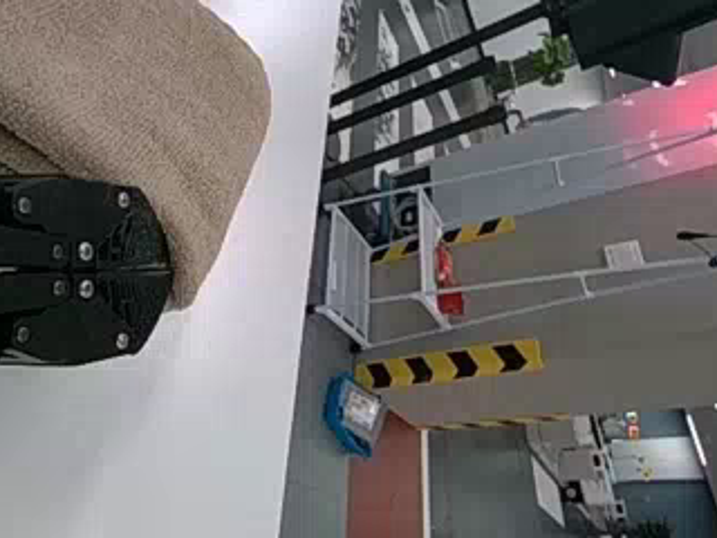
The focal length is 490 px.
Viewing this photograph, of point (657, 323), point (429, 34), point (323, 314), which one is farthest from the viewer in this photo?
point (429, 34)

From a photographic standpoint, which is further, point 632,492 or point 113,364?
point 632,492

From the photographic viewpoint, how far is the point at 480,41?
1940mm

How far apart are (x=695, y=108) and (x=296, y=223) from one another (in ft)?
7.959

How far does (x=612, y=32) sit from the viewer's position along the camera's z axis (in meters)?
1.707

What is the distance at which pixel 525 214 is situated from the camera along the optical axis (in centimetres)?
225.1

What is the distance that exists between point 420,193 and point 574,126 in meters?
0.926

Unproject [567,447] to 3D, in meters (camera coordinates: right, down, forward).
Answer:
(2.835, 2.422, 6.737)

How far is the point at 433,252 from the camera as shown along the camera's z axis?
205.5 centimetres

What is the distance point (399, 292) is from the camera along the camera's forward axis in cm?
234.8

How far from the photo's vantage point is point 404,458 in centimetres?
258.4

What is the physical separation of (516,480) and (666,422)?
9.851 m

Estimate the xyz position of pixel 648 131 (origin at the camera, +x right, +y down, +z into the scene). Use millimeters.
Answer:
(1294, -618, 2225)

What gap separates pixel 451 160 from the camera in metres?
2.656

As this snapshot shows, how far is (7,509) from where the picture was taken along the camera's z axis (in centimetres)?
17.2

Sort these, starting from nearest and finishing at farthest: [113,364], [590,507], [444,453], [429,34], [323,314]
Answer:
[113,364], [323,314], [444,453], [429,34], [590,507]

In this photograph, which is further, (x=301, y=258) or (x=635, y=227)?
(x=635, y=227)

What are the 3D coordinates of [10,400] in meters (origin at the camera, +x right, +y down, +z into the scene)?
(-0.135, 0.051, 0.181)

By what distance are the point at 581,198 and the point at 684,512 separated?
13782 mm

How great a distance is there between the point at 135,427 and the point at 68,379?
41 mm

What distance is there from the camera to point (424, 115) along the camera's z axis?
481.3cm

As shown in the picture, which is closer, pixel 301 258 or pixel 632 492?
pixel 301 258

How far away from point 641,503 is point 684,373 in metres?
13.474
